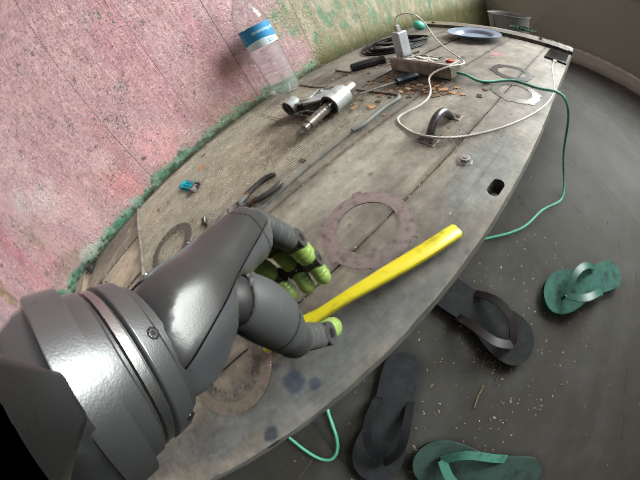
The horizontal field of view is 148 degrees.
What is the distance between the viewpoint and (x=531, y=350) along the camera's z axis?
27.4cm

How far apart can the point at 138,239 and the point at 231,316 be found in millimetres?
520

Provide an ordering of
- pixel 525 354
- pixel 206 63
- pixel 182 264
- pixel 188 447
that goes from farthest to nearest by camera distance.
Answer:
pixel 206 63, pixel 525 354, pixel 188 447, pixel 182 264

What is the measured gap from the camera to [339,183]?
311mm

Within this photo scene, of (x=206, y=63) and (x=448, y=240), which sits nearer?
(x=448, y=240)

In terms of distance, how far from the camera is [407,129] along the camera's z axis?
322 mm

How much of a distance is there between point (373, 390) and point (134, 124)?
2.586ft

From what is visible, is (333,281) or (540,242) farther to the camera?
(540,242)

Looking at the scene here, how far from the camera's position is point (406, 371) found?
350mm

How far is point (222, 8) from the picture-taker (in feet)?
1.325

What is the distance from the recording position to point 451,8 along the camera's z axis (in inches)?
29.56

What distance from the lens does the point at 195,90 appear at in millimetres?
508

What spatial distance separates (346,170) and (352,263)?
0.465 ft

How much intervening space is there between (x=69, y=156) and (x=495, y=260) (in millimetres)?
1009

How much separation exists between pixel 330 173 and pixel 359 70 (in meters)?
0.416

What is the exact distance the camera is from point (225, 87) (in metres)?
0.550

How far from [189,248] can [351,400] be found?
400mm

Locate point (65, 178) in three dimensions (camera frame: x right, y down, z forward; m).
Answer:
(-0.663, -0.160, 0.387)

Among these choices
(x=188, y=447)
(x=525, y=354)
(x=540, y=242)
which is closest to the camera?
(x=188, y=447)

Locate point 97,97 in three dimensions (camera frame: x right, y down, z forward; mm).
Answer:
(-535, -343, 353)

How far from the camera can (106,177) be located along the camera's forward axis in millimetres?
472

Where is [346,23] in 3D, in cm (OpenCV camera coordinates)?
(8.9, -72.4, 60.5)

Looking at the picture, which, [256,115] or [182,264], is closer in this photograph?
[182,264]
